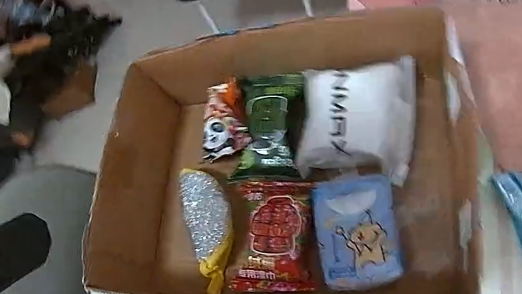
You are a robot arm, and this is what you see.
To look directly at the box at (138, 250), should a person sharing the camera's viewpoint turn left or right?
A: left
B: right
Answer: A
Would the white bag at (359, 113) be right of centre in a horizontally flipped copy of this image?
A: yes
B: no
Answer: B
